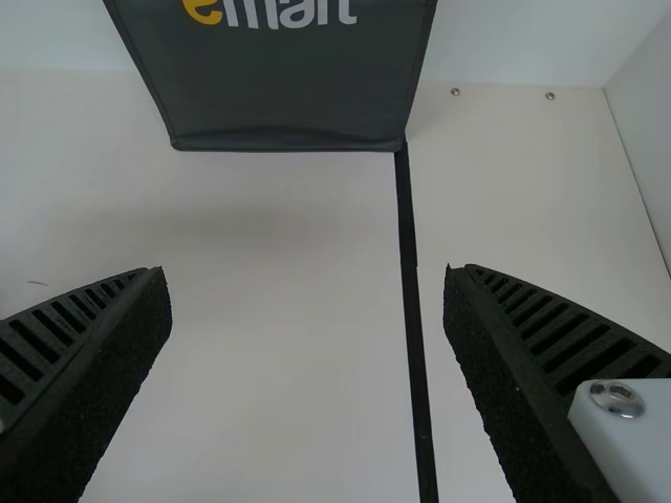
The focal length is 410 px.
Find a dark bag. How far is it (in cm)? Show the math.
Position in the image: (271, 75)
Edges: (142, 75), (418, 75)
Size in the image = 418 - 142 = 276 px
Real size ≈ 28.8 cm
Depth = focal length × real size / size in the image = 410 × 28.8 / 276 = 42.8 cm
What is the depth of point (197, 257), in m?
0.462
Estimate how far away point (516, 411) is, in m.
0.074
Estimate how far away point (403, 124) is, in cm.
50.0
